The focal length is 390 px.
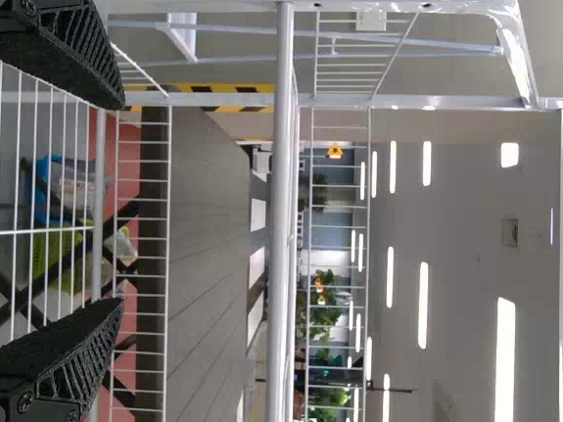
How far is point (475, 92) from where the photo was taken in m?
1.469

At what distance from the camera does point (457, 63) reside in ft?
4.848

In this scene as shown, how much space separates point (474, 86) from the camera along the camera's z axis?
4.822 ft

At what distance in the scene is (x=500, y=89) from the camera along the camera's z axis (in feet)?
4.788

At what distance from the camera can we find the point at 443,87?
1481 millimetres

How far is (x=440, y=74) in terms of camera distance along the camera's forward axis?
1.483 metres
